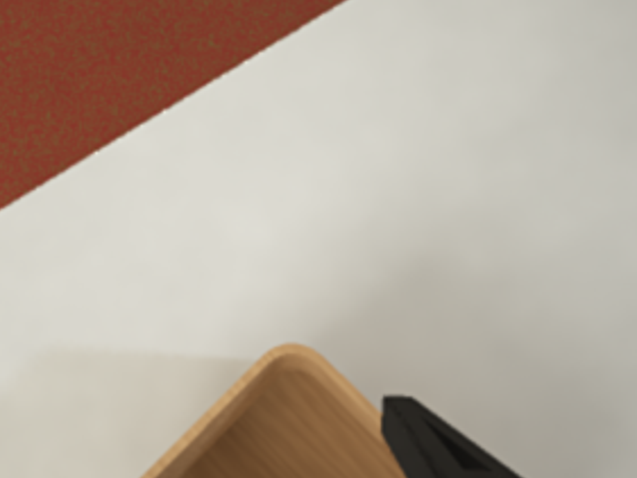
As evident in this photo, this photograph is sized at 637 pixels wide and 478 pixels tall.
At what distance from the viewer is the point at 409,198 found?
0.816ft

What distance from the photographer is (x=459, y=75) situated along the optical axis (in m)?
0.265

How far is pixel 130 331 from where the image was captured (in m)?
0.229

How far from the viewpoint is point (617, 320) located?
0.776 feet

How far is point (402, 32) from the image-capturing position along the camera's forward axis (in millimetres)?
272
